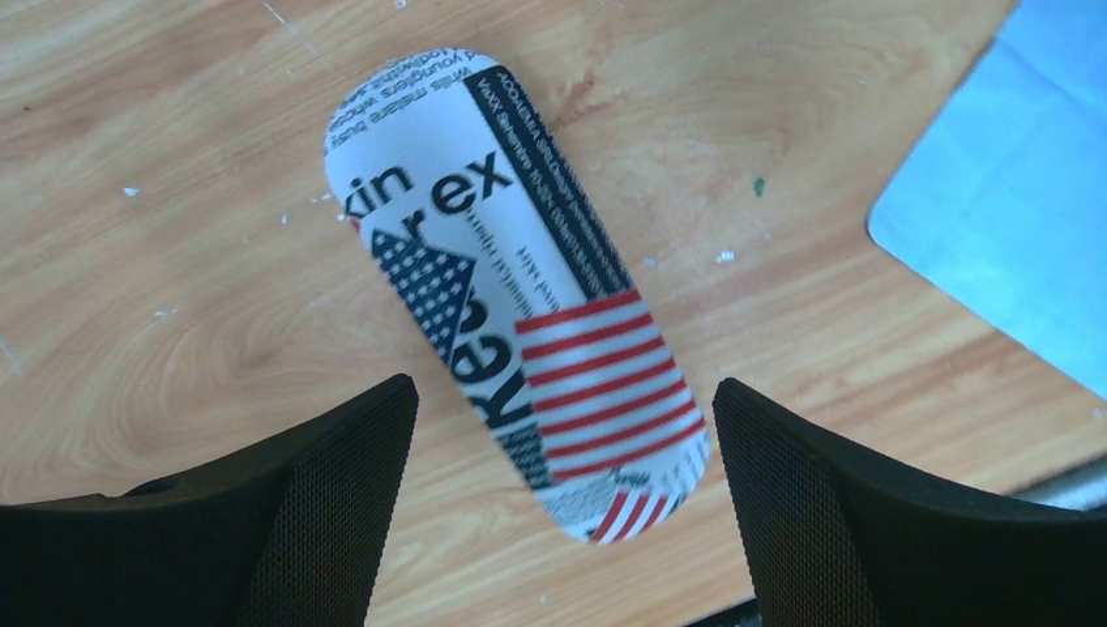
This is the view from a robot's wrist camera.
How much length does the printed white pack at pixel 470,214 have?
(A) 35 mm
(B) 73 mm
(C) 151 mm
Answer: (C) 151 mm
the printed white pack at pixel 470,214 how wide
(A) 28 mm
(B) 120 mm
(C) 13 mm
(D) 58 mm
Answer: (D) 58 mm
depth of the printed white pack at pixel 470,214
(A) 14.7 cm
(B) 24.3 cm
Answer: (A) 14.7 cm
